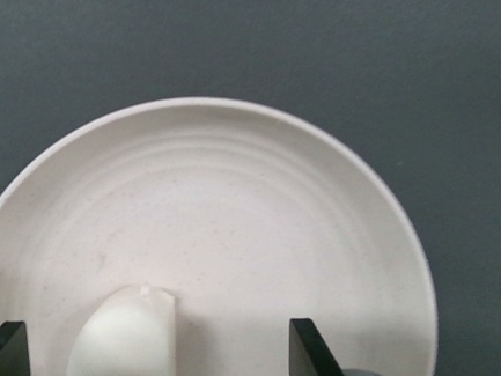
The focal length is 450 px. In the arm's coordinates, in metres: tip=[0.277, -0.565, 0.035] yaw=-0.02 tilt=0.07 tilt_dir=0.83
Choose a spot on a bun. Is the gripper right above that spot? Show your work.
Bun: pixel (125, 366)
Where the gripper would land: (161, 340)
Error right in the image: about -0.013 m
Error up in the image: about -0.006 m
Image right, in the arm's axes = (cos(yaw), sin(yaw)) = (cos(-0.02), sin(-0.02)) = (1.000, -0.020)
Image up, in the arm's axes = (-sin(yaw), cos(yaw)) = (0.020, 1.000)
Move = error right * image right + error up * image up = -0.013 * (1.000, -0.020) + (-0.006) * (0.020, 1.000) = (-0.013, -0.006) m
Goal = tip + move = (0.277, -0.565) + (-0.013, -0.006) = (0.264, -0.571) m
Length of the move = sqrt((-0.013)^2 + (-0.006)^2) = 0.014 m
Lined up (within 0.02 m)? 0.014 < 0.02, so yes
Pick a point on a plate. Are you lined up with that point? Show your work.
Plate: pixel (279, 221)
Where the gripper would land: (161, 340)
Error right in the image: about 0.052 m
Error up in the image: about 0.042 m
Image right, in the arm's axes = (cos(yaw), sin(yaw)) = (cos(-0.02), sin(-0.02)) = (1.000, -0.020)
Image up, in the arm's axes = (-sin(yaw), cos(yaw)) = (0.020, 1.000)
Move = error right * image right + error up * image up = 0.052 * (1.000, -0.020) + 0.042 * (0.020, 1.000) = (0.053, 0.041) m
Goal = tip + move = (0.277, -0.565) + (0.053, 0.041) = (0.330, -0.524) m
Length of the move = sqrt(0.053^2 + 0.041^2) = 0.067 m
Lined up (within 0.02 m)? 0.067 >= 0.02, so no
